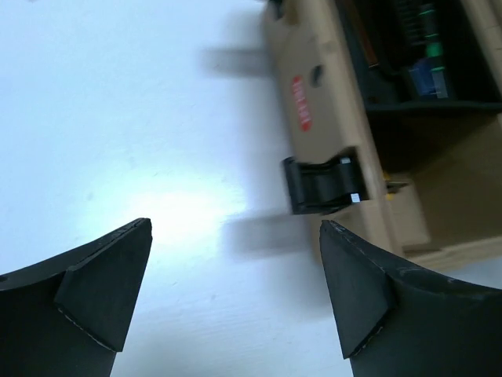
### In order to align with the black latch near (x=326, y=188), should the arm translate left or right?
right

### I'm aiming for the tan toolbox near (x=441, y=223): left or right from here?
right

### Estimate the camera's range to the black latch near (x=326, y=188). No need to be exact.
295mm

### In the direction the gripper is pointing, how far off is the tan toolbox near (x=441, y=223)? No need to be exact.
164mm

